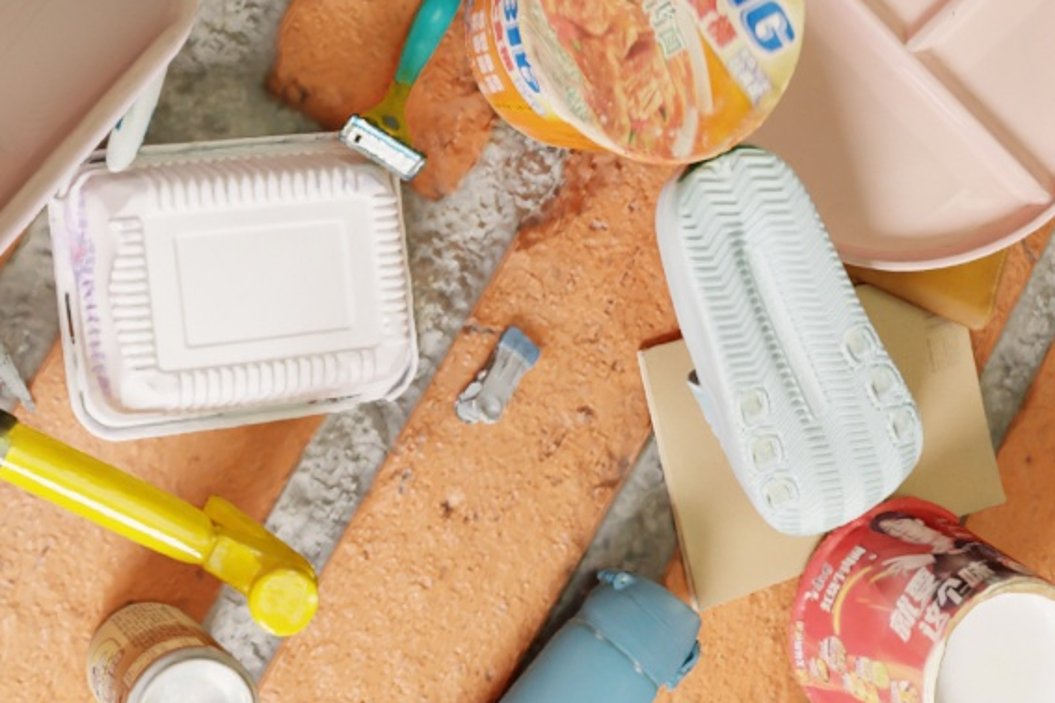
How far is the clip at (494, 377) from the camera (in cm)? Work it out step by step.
Edges: (527, 336), (466, 423)
Actual size parallel to the image plane ≈ 5.5 cm
Size in the image = √((527 - 466)² + (423 - 336)²) = 106 px
Focal length ≈ 1710 px
Depth = focal length × actual size / size in the image = 1710 × 5.5 / 106 = 88.7 cm
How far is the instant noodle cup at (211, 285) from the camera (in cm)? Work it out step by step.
Edges: (57, 302), (409, 264)
Actual size parallel to the image plane ≈ 16.7 cm
Size in the image = √((409 - 57)² + (302 - 264)²) = 354 px
Depth = focal length × actual size / size in the image = 1710 × 16.7 / 354 = 80.7 cm
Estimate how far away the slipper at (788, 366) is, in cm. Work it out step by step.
Edges: (687, 168), (865, 512)
Actual size parallel to the image plane ≈ 20.4 cm
Size in the image = √((865 - 687)² + (512 - 168)²) = 387 px
Depth = focal length × actual size / size in the image = 1710 × 20.4 / 387 = 90.1 cm
